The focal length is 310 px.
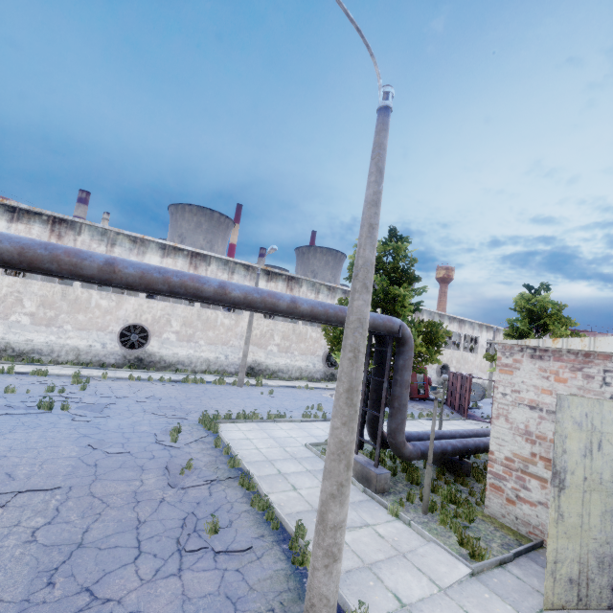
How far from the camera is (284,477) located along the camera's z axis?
940cm

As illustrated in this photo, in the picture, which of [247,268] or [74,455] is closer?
[74,455]

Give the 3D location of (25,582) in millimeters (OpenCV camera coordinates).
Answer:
(-4317, 4244, 4707)

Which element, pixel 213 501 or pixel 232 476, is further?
pixel 232 476

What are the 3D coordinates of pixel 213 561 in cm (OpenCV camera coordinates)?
(-173, 472, 567)

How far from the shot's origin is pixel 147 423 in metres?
12.2

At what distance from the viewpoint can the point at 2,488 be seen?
6.85 meters

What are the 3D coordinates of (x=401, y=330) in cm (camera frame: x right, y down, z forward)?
(304, 78, 977)

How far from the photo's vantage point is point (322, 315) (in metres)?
8.41

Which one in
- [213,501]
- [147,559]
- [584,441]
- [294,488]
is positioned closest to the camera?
[147,559]

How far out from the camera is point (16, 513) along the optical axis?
6160 millimetres

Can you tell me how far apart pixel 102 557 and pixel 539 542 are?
32.1 feet

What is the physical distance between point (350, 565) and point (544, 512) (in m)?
5.51

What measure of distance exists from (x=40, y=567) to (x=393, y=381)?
907cm

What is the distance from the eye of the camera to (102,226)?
71.5 feet

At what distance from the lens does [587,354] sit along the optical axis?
7648 millimetres

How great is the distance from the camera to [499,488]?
8.80 m

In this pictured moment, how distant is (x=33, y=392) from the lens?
14.1 metres

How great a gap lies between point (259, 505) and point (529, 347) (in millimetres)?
8484

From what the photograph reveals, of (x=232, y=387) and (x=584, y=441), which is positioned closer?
(x=584, y=441)

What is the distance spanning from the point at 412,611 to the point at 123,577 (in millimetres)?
4886

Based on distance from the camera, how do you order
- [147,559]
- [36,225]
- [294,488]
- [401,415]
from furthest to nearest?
[36,225] > [401,415] > [294,488] > [147,559]

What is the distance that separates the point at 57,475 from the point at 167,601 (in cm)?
509
